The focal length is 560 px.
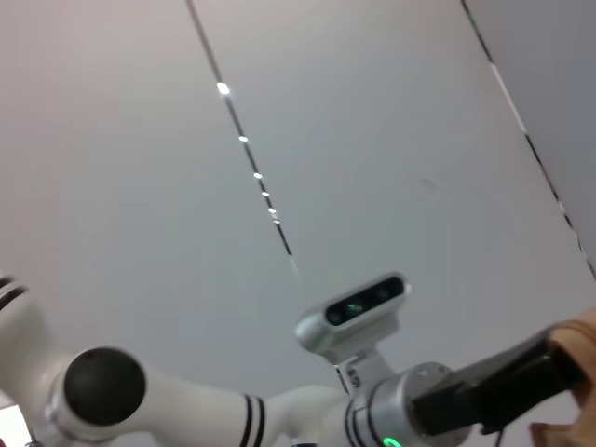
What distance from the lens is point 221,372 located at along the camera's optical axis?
813 mm

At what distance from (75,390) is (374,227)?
0.518 metres

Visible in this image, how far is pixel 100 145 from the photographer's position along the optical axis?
0.836 metres

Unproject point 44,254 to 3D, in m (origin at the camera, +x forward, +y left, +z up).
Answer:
(0.818, 0.374, -0.043)

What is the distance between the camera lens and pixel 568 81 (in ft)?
2.517

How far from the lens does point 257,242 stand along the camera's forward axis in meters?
0.836

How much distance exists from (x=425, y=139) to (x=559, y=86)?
195 mm

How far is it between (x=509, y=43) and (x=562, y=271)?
0.352 meters

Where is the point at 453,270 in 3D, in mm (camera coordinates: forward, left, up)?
(845, -224, -68)

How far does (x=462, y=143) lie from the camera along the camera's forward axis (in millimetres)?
871

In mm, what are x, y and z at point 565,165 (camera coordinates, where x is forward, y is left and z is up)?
(828, -380, 87)

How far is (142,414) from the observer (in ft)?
1.456

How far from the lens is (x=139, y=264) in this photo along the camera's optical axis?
0.826 m

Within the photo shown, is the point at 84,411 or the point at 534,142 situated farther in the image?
the point at 534,142

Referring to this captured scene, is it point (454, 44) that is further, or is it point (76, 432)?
point (454, 44)

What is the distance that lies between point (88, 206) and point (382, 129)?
0.453 meters

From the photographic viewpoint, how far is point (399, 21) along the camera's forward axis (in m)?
0.899

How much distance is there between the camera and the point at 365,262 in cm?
84.1

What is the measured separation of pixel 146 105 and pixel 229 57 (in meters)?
0.146

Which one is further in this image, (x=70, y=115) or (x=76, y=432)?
(x=70, y=115)

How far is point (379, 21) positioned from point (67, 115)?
1.630 feet
